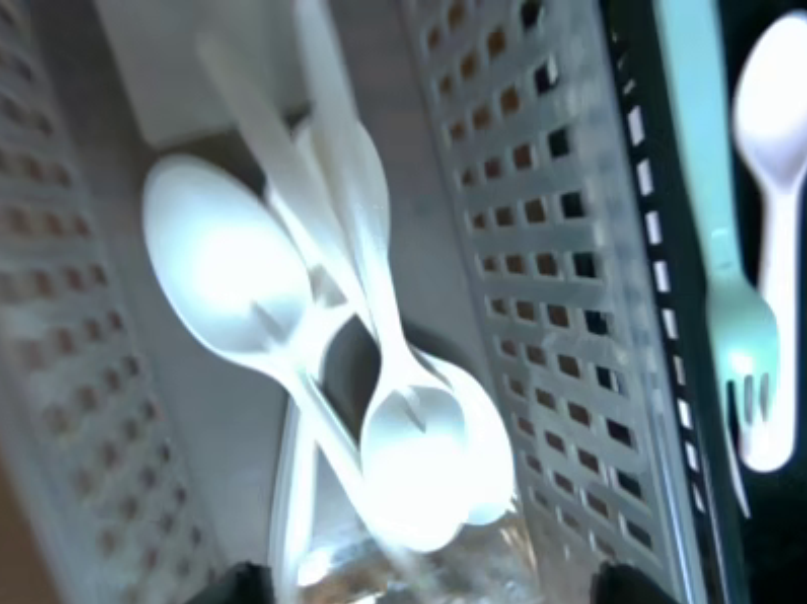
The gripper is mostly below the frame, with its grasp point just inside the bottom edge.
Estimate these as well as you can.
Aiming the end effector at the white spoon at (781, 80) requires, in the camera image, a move up.
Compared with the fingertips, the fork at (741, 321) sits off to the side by 0.111 m to the right.
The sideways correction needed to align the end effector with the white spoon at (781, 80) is 0.121 m to the right.
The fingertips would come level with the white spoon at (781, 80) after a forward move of 0.170 m.
